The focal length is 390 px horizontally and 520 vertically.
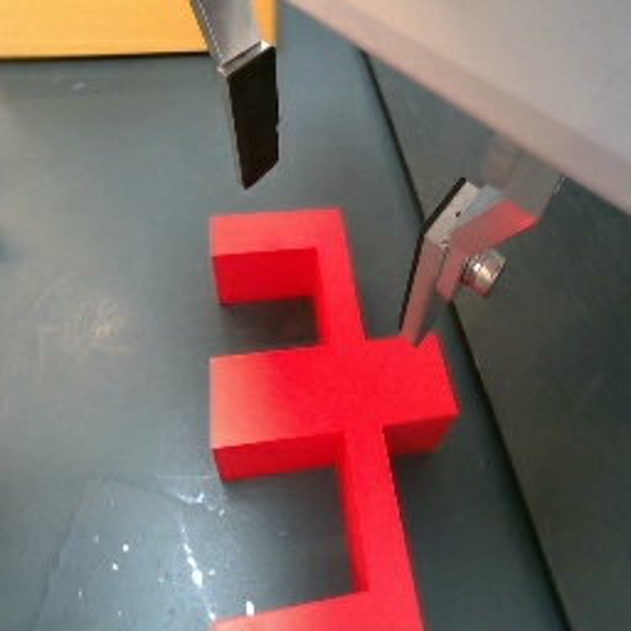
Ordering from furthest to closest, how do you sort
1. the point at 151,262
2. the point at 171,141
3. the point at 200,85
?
the point at 200,85 → the point at 171,141 → the point at 151,262

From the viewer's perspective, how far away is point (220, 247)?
189mm

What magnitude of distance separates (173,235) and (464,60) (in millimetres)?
197

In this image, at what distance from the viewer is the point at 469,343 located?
0.200 m

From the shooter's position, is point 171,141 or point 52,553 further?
point 171,141

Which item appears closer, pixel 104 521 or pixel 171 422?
pixel 104 521

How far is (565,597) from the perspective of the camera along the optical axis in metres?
0.150

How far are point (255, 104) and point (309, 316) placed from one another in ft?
0.288

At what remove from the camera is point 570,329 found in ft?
0.556

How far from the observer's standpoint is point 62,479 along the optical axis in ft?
0.542

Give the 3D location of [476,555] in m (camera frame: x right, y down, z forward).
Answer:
(0.072, 0.077, 0.163)

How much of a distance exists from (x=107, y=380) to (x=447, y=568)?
0.168 m

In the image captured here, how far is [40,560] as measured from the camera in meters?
0.152

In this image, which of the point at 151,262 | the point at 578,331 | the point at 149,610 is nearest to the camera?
the point at 149,610

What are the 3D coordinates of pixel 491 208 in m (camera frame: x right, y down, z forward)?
(0.045, -0.020, 0.094)

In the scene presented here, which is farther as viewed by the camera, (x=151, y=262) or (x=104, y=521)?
(x=151, y=262)

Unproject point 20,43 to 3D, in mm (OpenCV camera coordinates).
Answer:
(-219, -155, 290)

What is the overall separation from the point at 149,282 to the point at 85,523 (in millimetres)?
97

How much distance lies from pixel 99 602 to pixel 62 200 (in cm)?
17.9

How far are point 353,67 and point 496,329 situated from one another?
0.219 meters

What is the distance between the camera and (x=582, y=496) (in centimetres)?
15.3

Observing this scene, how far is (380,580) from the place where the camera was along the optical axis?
0.130 meters

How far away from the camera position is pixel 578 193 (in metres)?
0.180
